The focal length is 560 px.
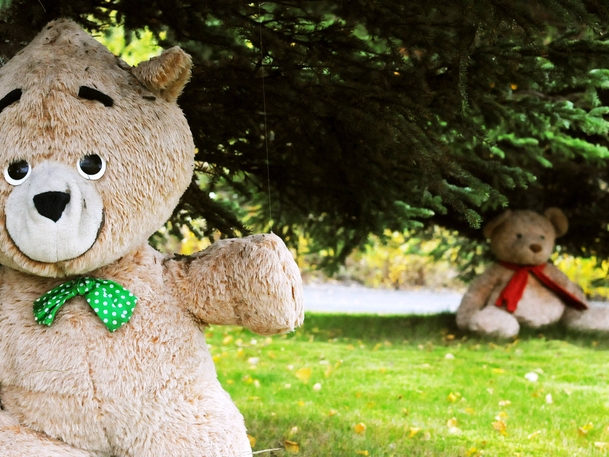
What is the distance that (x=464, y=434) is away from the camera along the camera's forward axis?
3.46m

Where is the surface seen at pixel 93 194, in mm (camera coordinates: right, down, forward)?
(-635, -104, 1670)

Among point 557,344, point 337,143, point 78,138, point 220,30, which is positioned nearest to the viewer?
point 78,138

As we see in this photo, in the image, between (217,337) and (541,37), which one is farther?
(217,337)

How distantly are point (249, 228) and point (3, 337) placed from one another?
159cm

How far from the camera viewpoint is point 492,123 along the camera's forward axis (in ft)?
10.9

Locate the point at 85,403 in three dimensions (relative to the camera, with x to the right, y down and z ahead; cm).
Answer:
(-69, 55, 174)

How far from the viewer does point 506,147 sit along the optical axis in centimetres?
588

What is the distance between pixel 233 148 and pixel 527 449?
2407mm

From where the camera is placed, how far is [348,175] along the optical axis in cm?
325

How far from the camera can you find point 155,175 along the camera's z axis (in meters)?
1.81

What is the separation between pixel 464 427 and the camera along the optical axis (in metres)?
3.62

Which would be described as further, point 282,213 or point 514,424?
point 282,213

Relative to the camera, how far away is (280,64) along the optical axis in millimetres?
2592

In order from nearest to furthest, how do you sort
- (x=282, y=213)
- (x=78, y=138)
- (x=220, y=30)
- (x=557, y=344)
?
(x=78, y=138) → (x=220, y=30) → (x=282, y=213) → (x=557, y=344)

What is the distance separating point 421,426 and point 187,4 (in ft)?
9.43

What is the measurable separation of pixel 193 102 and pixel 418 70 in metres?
1.15

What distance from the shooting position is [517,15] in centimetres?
188

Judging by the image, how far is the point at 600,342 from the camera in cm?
686

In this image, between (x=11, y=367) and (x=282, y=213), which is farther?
(x=282, y=213)

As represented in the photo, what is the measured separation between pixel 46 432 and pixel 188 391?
1.51 ft

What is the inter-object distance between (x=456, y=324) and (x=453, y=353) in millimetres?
1794

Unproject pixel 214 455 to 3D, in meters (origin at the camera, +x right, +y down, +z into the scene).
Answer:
(-0.29, 0.73, 1.78)
